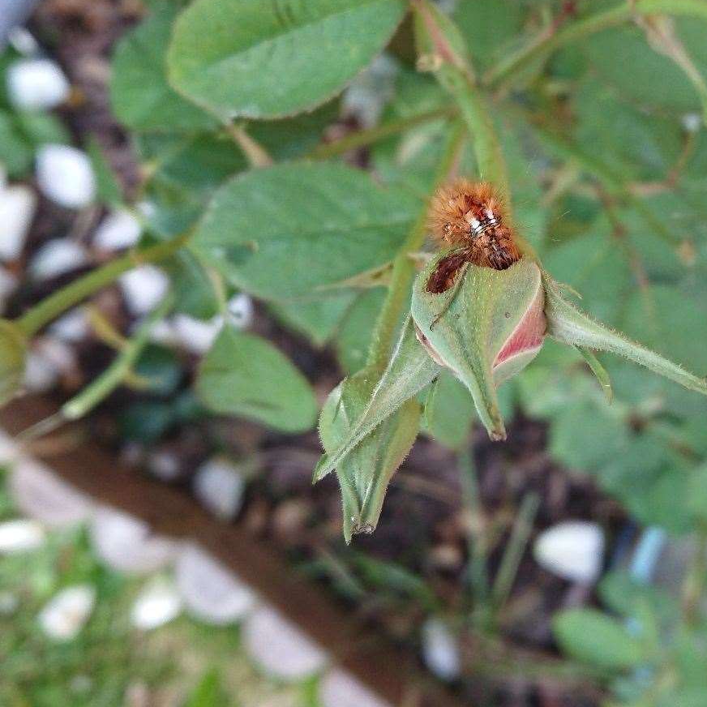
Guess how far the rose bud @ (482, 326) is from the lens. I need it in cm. 14.2
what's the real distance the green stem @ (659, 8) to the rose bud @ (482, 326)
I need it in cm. 7.2
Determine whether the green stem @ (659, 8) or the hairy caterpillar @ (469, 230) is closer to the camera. hairy caterpillar
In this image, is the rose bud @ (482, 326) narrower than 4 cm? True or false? True
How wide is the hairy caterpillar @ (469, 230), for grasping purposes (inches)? 0.4
